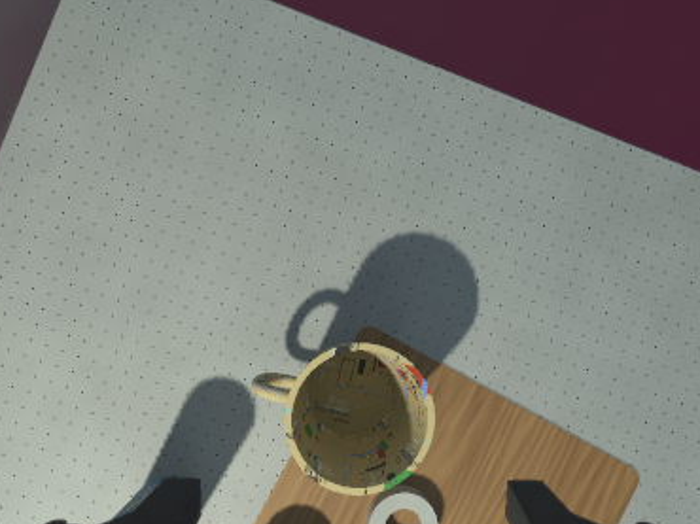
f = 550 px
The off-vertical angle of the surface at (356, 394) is 90 degrees.
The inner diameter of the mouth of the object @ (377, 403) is 3.5 inches.
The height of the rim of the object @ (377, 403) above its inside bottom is 4.4 inches.
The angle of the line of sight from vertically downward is 5 degrees.
